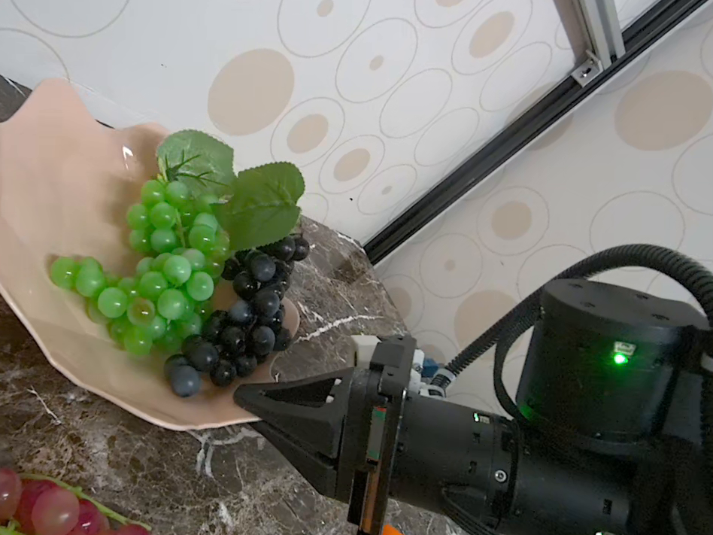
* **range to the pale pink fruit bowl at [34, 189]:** 30.0 centimetres
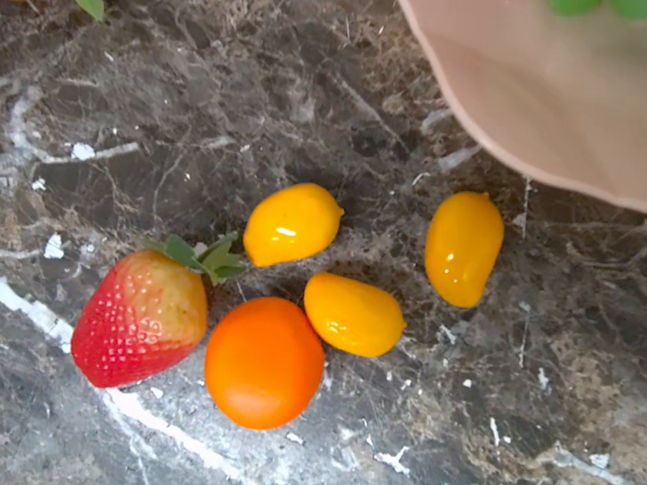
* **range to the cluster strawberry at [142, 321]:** 16.5 centimetres
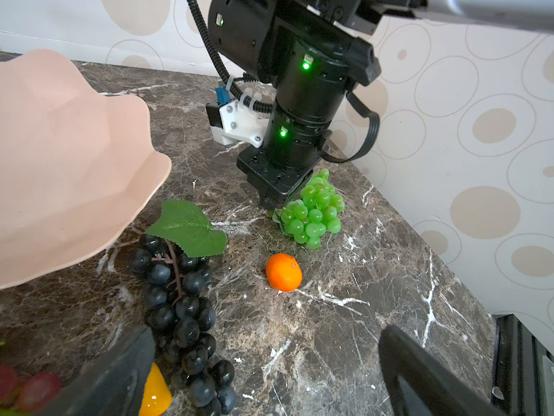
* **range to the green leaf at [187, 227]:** 22.5 centimetres
